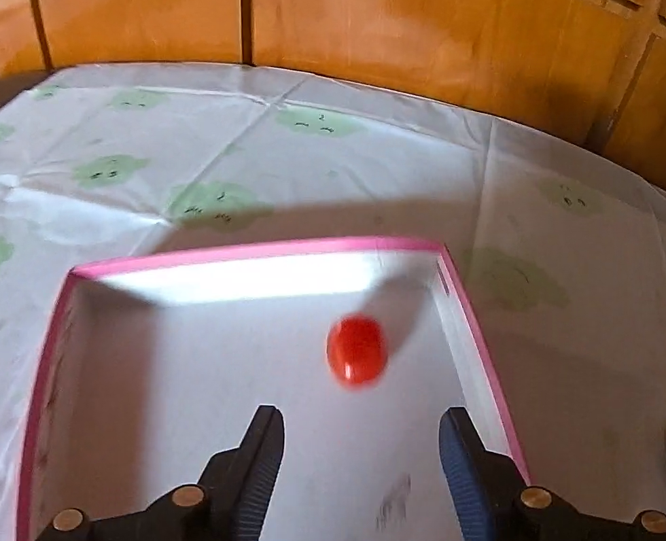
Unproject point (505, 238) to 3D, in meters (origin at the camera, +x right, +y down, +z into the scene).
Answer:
(0.108, -0.021, 0.247)

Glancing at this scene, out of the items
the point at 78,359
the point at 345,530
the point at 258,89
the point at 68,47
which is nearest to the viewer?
the point at 345,530

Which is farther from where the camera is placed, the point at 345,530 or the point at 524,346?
the point at 524,346

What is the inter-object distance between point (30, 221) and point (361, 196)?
0.24m

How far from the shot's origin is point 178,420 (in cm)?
15.9

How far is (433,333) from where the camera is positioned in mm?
194

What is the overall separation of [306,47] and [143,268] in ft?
1.03

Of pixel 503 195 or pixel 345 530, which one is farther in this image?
pixel 503 195

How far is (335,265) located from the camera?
19.6 cm

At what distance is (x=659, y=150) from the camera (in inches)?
12.61

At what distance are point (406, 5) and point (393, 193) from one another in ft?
0.69

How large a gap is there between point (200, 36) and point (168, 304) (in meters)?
0.36

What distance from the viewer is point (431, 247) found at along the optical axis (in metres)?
0.19

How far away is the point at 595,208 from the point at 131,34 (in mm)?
547

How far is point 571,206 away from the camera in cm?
27.9

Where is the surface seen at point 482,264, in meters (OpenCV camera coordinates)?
(0.086, -0.005, 0.231)

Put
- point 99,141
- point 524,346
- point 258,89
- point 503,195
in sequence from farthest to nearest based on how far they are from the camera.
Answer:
point 258,89
point 99,141
point 503,195
point 524,346

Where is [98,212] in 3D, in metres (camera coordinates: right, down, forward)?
(-0.156, -0.041, 0.245)

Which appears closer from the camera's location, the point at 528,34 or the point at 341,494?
the point at 341,494

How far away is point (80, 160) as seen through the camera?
28.7 cm

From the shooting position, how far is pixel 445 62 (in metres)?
0.36

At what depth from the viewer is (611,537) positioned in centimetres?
5.6

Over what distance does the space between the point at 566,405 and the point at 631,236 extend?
179 mm
